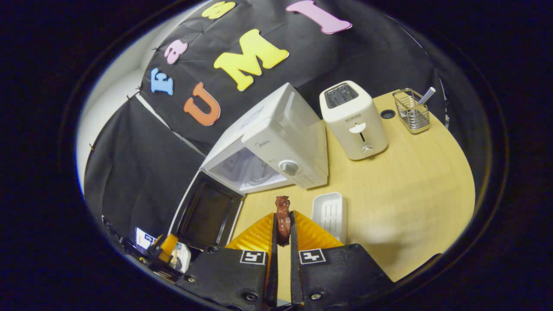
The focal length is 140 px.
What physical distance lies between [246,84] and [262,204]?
66.4 centimetres

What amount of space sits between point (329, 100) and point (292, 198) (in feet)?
1.12

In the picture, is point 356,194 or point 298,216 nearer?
point 298,216

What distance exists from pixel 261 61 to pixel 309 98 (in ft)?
1.06

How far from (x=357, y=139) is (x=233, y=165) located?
1.683ft

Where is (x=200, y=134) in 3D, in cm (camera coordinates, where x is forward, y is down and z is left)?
(97.4, -23.0, 63.0)

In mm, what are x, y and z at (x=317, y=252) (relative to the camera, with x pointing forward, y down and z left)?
(62, 62, -23)

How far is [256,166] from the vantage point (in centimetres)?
58.7

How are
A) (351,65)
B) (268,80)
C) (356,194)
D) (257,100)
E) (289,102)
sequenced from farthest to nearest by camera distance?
(257,100) > (268,80) > (351,65) > (289,102) > (356,194)

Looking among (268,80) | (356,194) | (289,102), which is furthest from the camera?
(268,80)

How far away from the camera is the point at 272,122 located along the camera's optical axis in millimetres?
240

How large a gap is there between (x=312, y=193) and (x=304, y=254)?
12.76 inches

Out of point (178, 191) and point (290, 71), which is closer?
point (290, 71)

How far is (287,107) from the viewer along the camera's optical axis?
0.30 metres

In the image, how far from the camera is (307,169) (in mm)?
307

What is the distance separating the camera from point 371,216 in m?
0.21

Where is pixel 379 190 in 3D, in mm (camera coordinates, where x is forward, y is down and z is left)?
(236, 76, -219)

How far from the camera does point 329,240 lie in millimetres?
78

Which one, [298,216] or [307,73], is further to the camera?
[307,73]

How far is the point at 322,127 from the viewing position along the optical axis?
0.46 metres

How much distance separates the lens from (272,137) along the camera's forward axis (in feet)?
0.82

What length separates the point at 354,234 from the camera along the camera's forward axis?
21.2cm

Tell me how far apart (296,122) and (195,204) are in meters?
0.47
